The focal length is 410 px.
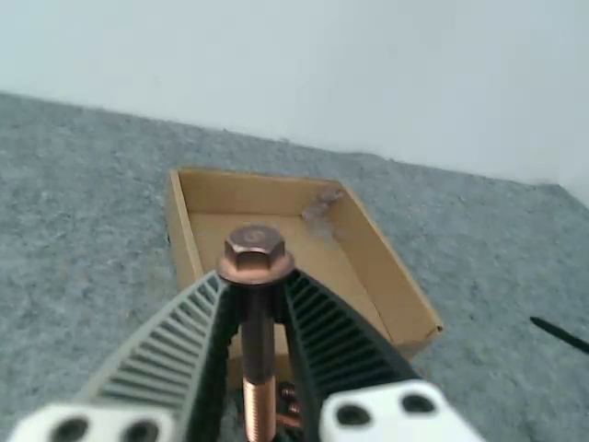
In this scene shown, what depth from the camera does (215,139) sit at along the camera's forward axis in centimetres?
52.9

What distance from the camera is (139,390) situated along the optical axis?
0.079 m

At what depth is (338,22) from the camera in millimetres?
499

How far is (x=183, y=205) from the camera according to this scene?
32.8 centimetres

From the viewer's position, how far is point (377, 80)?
0.556m

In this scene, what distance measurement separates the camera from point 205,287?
0.111 m

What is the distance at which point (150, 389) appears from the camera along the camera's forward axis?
8.0 centimetres

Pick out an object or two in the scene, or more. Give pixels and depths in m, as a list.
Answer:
- copper-coloured bolt (256, 251): 0.107 m

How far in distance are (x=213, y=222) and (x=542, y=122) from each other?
0.569m

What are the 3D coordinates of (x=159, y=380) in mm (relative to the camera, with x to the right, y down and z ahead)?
(-26, 31, 83)

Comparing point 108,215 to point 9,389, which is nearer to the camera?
point 9,389

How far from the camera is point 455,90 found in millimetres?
592

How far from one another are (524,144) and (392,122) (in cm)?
25.2

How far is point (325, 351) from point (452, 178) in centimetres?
66.7

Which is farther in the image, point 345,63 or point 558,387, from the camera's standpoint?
point 345,63

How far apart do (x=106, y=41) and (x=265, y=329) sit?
1.479 ft

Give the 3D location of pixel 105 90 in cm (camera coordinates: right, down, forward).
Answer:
(-21.9, -15.5, 48.5)

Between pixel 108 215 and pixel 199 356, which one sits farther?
pixel 108 215
